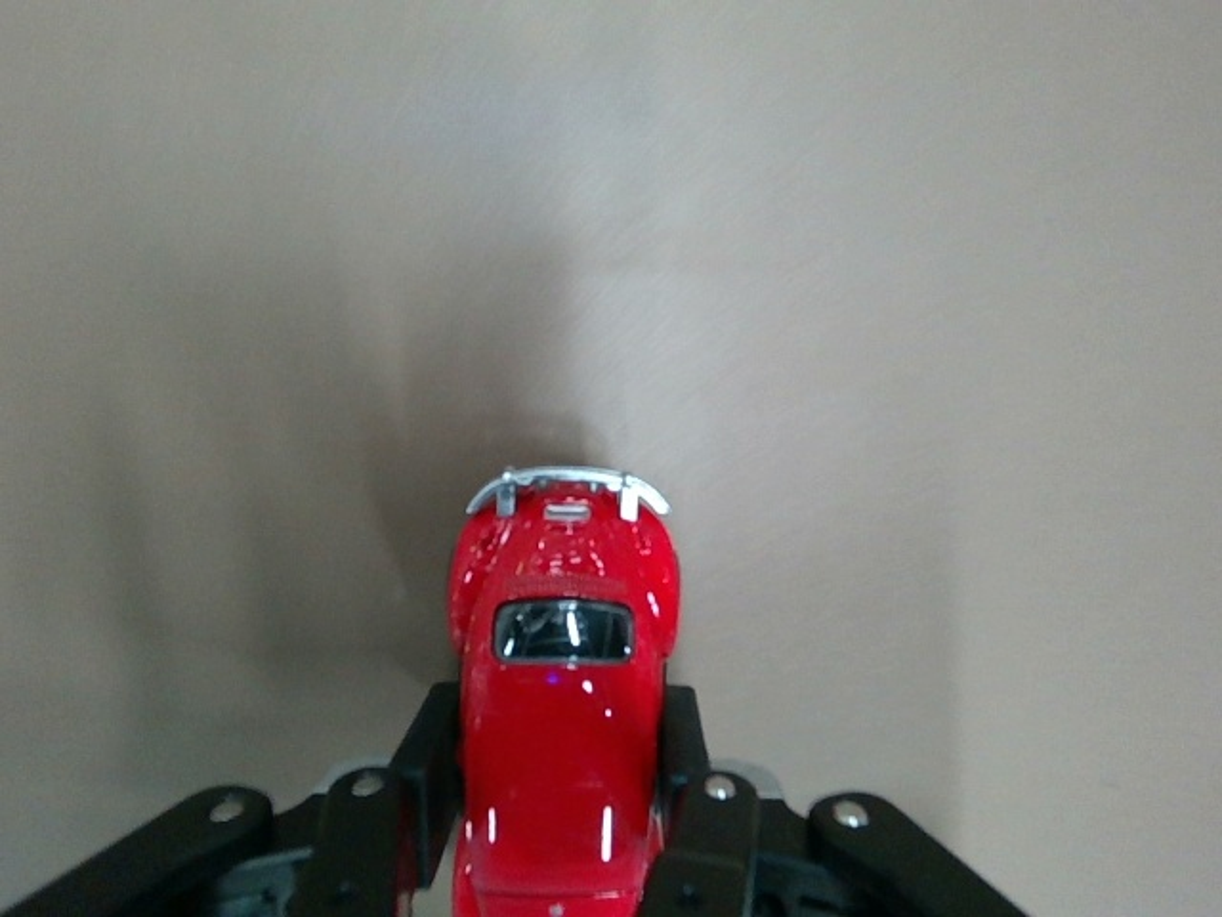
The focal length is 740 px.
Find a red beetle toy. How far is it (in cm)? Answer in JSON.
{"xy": [566, 564], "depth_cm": 13.7}
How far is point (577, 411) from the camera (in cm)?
17.8
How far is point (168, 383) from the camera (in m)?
0.163
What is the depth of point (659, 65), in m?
0.166
